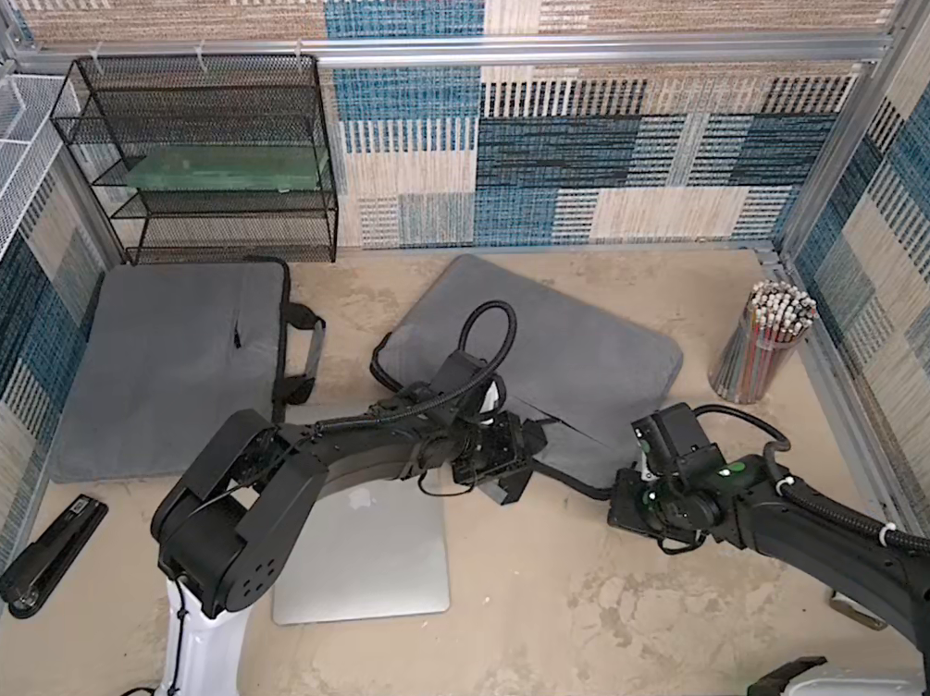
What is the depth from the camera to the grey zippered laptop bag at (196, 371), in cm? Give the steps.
True span ≈ 38.0 cm
Edge pixels: (72, 371), (319, 371)
Span in the image = 319 − 72 = 247 px
Focal length ≈ 700 px
Distance from the camera = focal length × true span / span in the image = 700 × 38.0 / 247 = 107.7 cm
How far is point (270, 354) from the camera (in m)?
1.084
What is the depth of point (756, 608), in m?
0.852
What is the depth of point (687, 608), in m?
0.853
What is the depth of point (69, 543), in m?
0.896
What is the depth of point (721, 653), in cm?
81.9
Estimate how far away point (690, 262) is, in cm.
123.1
